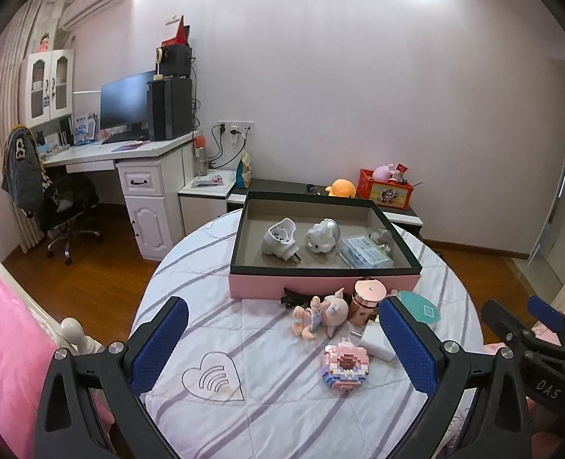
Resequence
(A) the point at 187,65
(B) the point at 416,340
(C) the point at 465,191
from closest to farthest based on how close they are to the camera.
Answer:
(B) the point at 416,340 < (A) the point at 187,65 < (C) the point at 465,191

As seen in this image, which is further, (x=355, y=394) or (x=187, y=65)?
(x=187, y=65)

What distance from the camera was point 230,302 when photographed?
0.30 metres

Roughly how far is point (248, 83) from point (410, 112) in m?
1.07

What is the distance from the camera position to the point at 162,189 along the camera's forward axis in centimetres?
107.1

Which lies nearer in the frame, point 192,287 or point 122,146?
point 192,287

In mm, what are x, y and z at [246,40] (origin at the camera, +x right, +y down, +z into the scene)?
(-220, -1176, 1064)

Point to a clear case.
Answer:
[365, 251]

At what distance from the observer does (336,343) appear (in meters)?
0.25

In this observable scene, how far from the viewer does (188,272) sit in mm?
333

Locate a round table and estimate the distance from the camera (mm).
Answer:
[211, 247], 393 mm

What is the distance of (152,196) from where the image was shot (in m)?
1.08

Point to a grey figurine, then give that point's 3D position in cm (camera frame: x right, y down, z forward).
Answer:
[322,236], at (6.6, 1.1, 37.5)

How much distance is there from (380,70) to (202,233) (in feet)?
4.75

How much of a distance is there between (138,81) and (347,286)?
5.474ft

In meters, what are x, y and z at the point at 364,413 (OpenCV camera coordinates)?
(0.085, 0.191, 0.171)

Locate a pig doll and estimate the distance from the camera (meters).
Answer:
(320, 314), 0.264 meters

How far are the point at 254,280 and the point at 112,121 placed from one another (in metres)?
1.74

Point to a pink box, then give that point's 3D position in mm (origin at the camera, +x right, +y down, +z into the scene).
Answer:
(324,280), at (55, 67, 292)

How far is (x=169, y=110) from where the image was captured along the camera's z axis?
1029 mm

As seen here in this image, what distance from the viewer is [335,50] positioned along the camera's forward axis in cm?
107.2

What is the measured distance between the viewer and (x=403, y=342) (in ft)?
0.26
